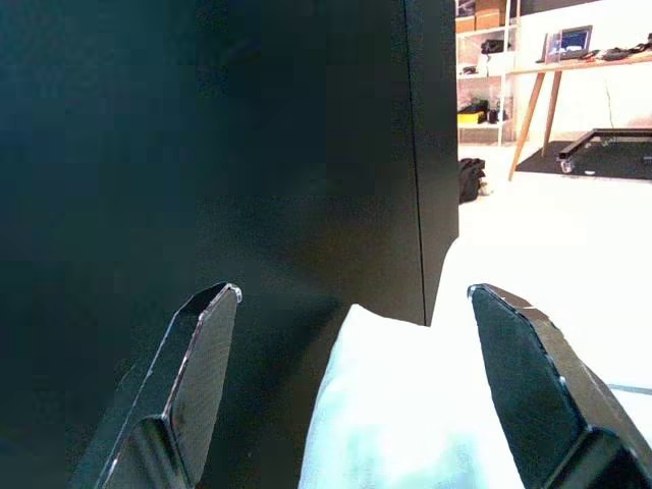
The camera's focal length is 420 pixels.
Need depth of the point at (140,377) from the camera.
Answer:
0.072 meters
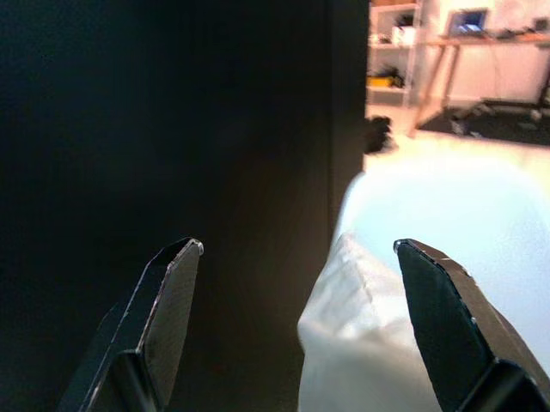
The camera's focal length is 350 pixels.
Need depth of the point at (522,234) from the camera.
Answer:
0.422 meters
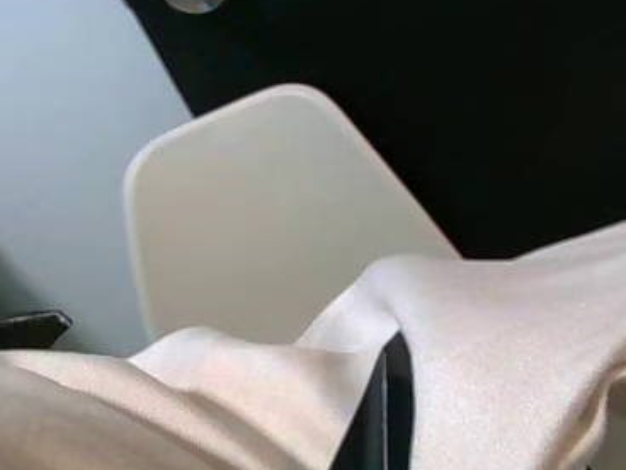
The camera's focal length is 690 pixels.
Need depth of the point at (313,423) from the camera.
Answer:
0.101 meters
